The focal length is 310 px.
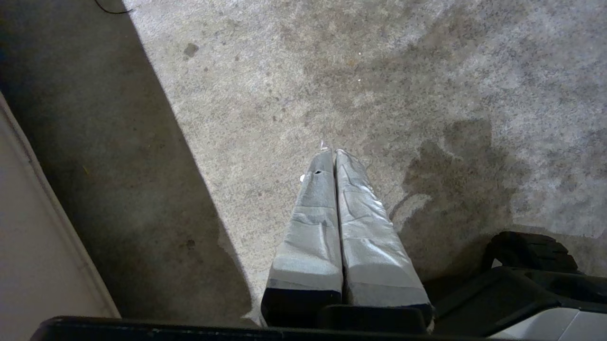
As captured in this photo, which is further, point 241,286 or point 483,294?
point 241,286

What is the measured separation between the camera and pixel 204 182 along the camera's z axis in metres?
0.529

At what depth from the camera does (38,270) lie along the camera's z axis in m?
0.331

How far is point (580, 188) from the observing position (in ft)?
1.663

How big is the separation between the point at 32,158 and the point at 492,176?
0.663 m

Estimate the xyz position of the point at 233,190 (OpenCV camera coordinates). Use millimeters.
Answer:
(-119, 25, 529)

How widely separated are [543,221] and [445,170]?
19.4 cm

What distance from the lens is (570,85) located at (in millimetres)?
477

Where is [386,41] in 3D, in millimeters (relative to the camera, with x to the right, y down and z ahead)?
(131, -209, 477)

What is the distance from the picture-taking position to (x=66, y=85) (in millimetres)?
507

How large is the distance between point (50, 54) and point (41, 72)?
34mm

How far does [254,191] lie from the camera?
52.9 centimetres

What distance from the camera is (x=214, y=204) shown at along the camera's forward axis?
0.535 meters

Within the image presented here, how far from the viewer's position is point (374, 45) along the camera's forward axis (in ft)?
1.571

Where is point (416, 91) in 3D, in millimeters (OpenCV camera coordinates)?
(180, -135, 489)

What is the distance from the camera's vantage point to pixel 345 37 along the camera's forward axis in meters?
0.478

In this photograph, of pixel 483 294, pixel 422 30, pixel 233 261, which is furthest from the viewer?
pixel 233 261

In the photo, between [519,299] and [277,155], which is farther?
[277,155]

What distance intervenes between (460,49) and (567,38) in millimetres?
159

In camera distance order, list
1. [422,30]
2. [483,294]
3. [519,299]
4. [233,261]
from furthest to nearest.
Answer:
[233,261]
[422,30]
[483,294]
[519,299]

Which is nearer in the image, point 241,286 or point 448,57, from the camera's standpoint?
point 448,57

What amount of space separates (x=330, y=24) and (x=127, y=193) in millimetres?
443

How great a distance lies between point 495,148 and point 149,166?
57.9 cm
